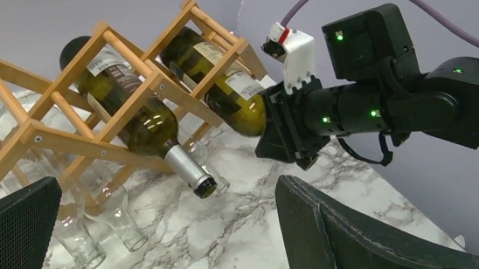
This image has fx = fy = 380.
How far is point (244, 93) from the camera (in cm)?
53.2
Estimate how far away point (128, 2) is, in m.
0.716
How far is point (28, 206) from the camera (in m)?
0.118
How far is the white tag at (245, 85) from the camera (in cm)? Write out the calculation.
Actual size ~ 4.6 cm
Opposite edges: (231, 73), (255, 94)
Size in pixels = sqrt((255 - 231)**2 + (94 - 73)**2) = 32 px
Depth = focal length * actual size / size in pixels = 380 * 4.6 / 32 = 54.6 cm
